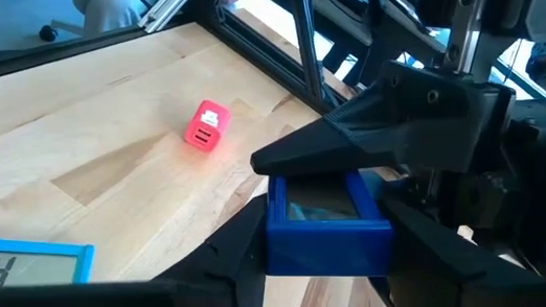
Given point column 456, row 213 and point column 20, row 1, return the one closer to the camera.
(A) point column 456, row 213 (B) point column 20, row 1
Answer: (A) point column 456, row 213
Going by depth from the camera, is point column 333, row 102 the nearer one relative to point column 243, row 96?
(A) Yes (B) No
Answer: (B) No
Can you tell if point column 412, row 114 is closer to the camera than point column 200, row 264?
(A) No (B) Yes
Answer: (A) No
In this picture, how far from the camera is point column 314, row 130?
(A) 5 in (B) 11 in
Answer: (A) 5 in
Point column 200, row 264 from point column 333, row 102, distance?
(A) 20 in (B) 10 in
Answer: (A) 20 in
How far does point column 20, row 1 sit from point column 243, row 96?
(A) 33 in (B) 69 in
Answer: (B) 69 in
